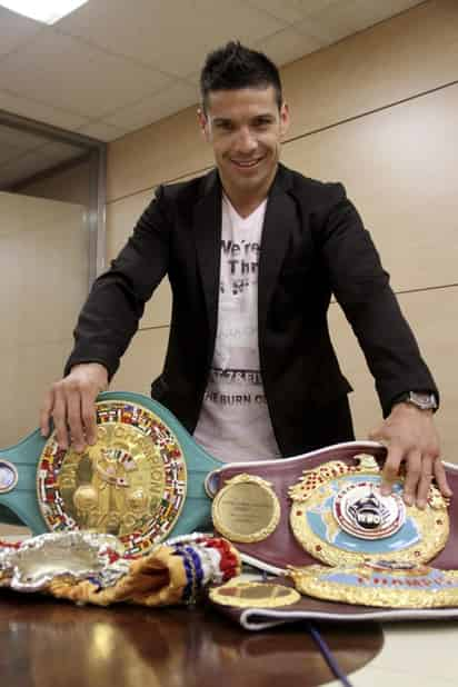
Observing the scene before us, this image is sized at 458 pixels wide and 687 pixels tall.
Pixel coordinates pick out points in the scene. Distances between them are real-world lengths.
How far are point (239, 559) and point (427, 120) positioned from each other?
258cm

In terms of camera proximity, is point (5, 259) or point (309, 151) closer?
point (309, 151)

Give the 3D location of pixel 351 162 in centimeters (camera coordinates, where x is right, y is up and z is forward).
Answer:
(54, 79, 327)

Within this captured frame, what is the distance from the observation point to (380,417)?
3078mm

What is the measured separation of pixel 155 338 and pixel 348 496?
3.11m

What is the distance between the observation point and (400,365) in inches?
46.1

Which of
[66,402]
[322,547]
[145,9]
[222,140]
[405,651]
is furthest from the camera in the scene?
[145,9]

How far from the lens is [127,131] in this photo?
14.1ft

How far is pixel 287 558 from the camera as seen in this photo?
99 cm

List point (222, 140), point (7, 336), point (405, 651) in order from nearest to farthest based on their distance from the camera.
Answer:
point (405, 651) < point (222, 140) < point (7, 336)

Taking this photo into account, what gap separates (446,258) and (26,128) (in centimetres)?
249

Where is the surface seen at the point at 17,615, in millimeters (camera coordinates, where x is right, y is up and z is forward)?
(-220, -282, 777)

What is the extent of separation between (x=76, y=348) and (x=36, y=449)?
22cm

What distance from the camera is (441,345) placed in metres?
2.90

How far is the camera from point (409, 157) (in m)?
3.07

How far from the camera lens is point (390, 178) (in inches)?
123

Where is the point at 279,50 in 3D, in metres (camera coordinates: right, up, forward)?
(0.23, 1.33, 3.41)

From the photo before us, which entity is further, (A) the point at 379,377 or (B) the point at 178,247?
(B) the point at 178,247

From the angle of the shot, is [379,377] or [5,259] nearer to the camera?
[379,377]

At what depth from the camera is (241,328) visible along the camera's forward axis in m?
1.44

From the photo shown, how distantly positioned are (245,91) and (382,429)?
693 millimetres

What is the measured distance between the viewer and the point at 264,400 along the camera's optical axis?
1.44 meters

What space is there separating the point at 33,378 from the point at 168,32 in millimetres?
1972
